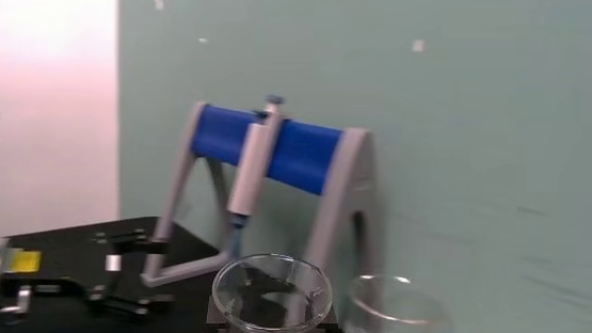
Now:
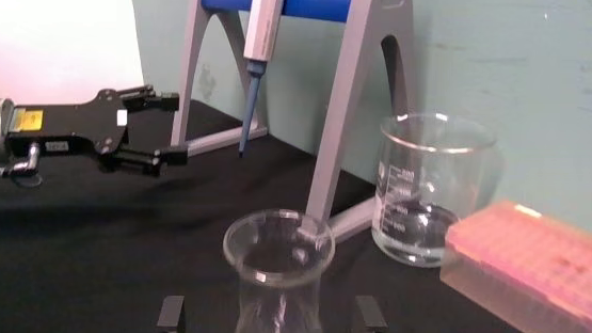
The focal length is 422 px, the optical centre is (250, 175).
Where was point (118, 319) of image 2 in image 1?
out of view
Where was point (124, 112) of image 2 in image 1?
[116, 258]
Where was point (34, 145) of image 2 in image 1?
[26, 288]
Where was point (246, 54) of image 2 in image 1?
[232, 207]
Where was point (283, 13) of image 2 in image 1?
[266, 175]
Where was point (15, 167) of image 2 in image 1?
[4, 309]
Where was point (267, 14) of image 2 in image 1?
[252, 177]
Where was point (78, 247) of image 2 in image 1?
out of view
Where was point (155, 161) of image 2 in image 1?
[141, 311]
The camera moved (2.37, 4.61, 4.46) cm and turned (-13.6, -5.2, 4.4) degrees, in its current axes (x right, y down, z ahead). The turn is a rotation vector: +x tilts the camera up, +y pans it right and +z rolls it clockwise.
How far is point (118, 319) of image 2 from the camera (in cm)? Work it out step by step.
Match in image 1: out of view, so can't triangulate
Depth ≈ 33.0 cm
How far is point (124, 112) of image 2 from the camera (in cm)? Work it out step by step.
Match in image 1: (116, 258)
Lens distortion: small
Without the rotation = (116, 258) rotated by (13.6, 5.2, -4.4) degrees = (162, 164)
Disparity in y = 164 − 112 = 52 px
Pixels from centre = 164 − 175 = -11 px
Depth = (focal length × move down − pixels from centre × move ahead) / disparity = (422 × 4.61 − (-11) × 4.46) / 52 = (1945.42 − (-49.06)) / 52 = 1994.48 / 52 = 38.4 cm
